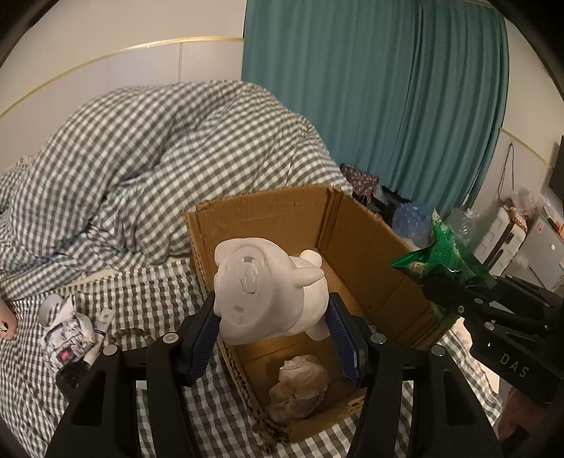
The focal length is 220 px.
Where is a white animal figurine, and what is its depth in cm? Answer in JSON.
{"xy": [261, 292], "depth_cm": 7.6}
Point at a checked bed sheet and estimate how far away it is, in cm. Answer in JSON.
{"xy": [166, 292], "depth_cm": 33.3}
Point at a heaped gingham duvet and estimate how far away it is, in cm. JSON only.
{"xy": [148, 159], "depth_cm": 30.4}
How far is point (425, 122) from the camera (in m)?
1.375
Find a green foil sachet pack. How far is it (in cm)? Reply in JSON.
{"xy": [441, 254], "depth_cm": 11.7}
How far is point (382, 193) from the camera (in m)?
1.776
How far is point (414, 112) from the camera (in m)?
1.412
